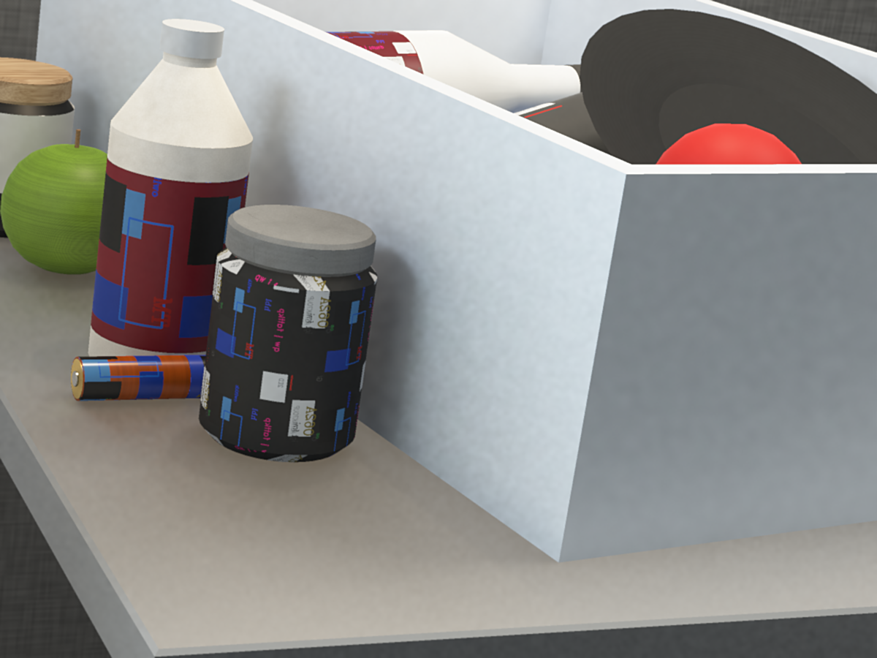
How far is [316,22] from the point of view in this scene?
1415mm

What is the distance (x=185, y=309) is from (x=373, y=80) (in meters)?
0.145

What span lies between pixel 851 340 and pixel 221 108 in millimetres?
319

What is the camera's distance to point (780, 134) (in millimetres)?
1151

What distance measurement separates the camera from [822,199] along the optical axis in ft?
2.943

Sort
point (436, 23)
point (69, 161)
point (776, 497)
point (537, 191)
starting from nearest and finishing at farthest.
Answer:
point (537, 191), point (776, 497), point (69, 161), point (436, 23)

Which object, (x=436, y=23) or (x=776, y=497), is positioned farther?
(x=436, y=23)

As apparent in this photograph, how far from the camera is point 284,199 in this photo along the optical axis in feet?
3.502

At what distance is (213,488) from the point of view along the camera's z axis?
907mm

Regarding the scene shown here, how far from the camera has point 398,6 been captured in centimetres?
144.6

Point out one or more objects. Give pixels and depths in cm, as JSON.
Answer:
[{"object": "bottle", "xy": [169, 200], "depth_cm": 100.0}, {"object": "battery", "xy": [137, 377], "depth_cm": 98.6}]

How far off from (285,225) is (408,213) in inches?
2.48

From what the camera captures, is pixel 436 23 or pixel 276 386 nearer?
pixel 276 386

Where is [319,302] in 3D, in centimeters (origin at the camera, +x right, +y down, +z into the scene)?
(-5.3, -1.2, 92.1)

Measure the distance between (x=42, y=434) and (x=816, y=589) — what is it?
349 millimetres

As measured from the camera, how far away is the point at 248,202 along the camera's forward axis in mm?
1100

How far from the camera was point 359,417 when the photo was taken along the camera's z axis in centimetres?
101.5

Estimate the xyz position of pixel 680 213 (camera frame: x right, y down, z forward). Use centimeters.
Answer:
(9.9, -4.7, 85.6)
